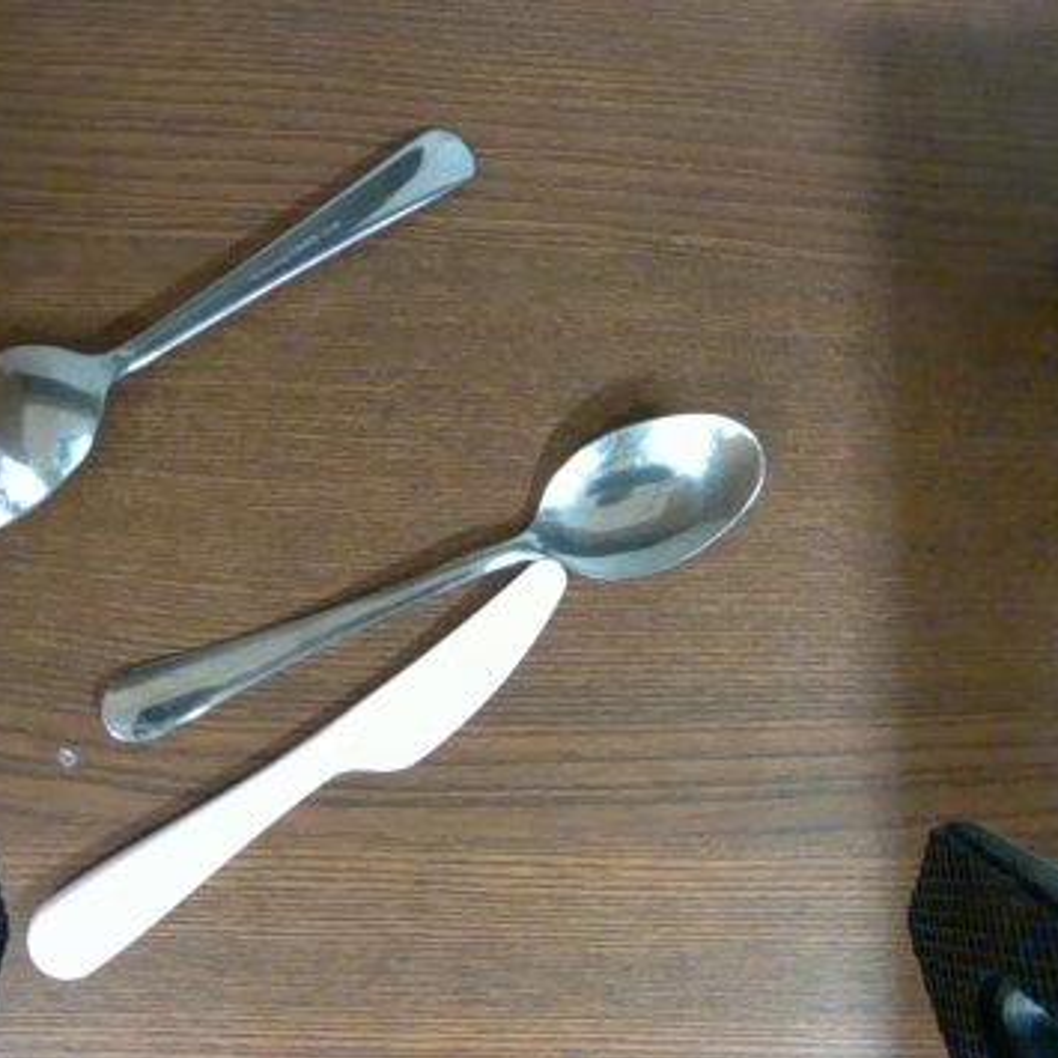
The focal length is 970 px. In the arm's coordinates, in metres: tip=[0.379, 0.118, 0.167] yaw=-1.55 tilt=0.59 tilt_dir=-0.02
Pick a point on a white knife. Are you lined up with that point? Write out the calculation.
White knife: at (108, 907)
Going straight down, the gripper lands at: (439, 747)
Offset right in the image ≈ -0.088 m
Offset up in the image ≈ -0.043 m
Image right, in the arm's axes = (cos(yaw), sin(yaw)) = (cos(-1.55), sin(-1.55)) = (0.021, -1.000)
Image up, in the arm's axes = (-sin(yaw), cos(yaw)) = (1.000, 0.021)
Move = offset right · image right + offset up · image up = -0.088 · (0.021, -1.000) + (-0.043) · (1.000, 0.021) = (-0.045, 0.087) m
New position = tip + move = (0.379, 0.118) + (-0.045, 0.087) = (0.334, 0.205) m
Length of the move = √((-0.045)² + 0.087²) = 0.098 m
Lined up (within 0.02 m)? 0.098 ≥ 0.02, so no
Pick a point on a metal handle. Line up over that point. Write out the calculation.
Metal handle: at (424, 168)
Going straight down, the gripper lands at: (439, 747)
Offset right in the image ≈ -0.007 m
Offset up in the image ≈ 0.168 m
Image right, in the arm's axes = (cos(yaw), sin(yaw)) = (cos(-1.55), sin(-1.55)) = (0.021, -1.000)
Image up, in the arm's axes = (-sin(yaw), cos(yaw)) = (1.000, 0.021)
Move = offset right · image right + offset up · image up = -0.007 · (0.021, -1.000) + 0.168 · (1.000, 0.021) = (0.168, 0.011) m
New position = tip + move = (0.379, 0.118) + (0.168, 0.011) = (0.547, 0.129) m
Length of the move = √(0.168² + 0.011²) = 0.168 m
Lined up already (within 0.02 m)? 0.168 ≥ 0.02, so no
